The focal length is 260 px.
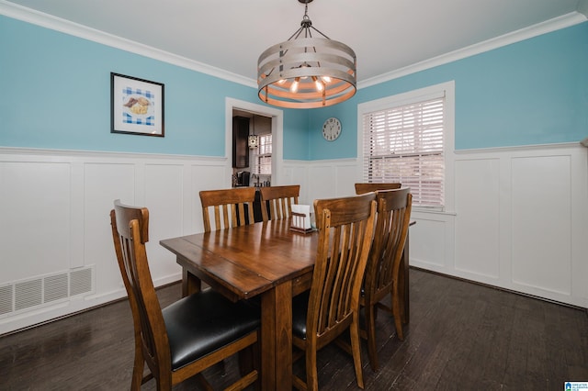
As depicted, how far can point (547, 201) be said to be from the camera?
2.42 meters

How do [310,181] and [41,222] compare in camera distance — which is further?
[310,181]

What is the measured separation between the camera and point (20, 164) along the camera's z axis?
2082 mm

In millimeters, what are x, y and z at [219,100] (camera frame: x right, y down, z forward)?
(-958, -1216, 3293)

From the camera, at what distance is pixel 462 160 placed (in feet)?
9.45

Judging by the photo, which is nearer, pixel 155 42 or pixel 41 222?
pixel 41 222

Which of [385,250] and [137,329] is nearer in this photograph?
[137,329]

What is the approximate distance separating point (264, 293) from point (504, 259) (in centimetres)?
275

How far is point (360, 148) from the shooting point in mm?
3732

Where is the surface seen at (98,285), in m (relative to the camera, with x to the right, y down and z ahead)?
(-1.84, 0.85, 2.43)

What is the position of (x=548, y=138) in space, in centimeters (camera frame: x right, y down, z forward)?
(236, -53, 239)

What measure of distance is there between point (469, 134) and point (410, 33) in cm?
126

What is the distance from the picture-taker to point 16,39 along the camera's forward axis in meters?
2.06

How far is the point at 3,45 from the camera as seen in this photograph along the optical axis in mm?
2006

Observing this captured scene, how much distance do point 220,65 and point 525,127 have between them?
3.35 meters

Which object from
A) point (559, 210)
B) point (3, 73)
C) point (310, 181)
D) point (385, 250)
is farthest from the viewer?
point (310, 181)

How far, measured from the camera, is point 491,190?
269 cm

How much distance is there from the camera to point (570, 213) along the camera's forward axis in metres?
2.32

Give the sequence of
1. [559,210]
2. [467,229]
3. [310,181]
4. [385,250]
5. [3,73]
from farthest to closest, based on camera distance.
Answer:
[310,181] > [467,229] > [559,210] > [3,73] > [385,250]

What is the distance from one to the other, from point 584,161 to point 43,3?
4.66 metres

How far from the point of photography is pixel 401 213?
1.68 metres

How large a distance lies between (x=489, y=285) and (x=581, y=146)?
152cm

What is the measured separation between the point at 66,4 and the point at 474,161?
4.00 metres
